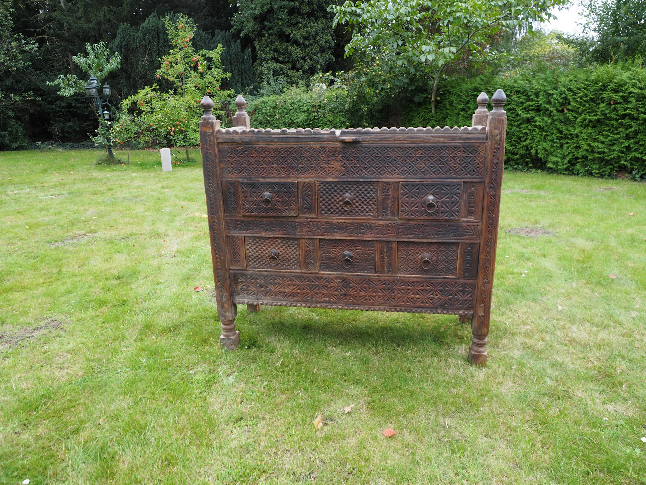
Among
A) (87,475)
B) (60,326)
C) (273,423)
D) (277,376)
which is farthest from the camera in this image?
(60,326)

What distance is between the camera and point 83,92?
15781mm

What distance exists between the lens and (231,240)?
270 cm

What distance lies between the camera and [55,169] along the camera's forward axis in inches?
430

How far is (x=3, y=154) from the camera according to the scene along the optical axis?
47.2 feet

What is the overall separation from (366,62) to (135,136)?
842 centimetres

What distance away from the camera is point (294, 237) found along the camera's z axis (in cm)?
263

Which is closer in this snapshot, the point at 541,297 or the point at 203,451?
the point at 203,451

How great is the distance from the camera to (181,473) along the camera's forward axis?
6.10 feet

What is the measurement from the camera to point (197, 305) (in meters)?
3.50

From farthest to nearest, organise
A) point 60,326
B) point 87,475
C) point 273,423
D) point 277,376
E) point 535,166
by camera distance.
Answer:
1. point 535,166
2. point 60,326
3. point 277,376
4. point 273,423
5. point 87,475

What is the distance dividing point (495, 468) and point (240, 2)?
65.9ft

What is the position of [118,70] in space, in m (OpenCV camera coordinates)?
(-8.55, -7.17, 17.19)

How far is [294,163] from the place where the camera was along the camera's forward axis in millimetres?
2504

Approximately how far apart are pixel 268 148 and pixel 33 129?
65.8 ft

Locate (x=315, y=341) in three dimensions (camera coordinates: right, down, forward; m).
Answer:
(-0.05, 0.71, 2.97)

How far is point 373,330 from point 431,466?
50.9 inches

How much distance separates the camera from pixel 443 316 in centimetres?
341

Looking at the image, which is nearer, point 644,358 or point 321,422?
point 321,422

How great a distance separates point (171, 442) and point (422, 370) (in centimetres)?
151

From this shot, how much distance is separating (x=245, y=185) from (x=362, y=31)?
9508mm

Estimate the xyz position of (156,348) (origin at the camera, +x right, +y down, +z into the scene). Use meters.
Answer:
(-1.15, 0.73, 2.83)

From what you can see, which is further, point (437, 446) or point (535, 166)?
point (535, 166)
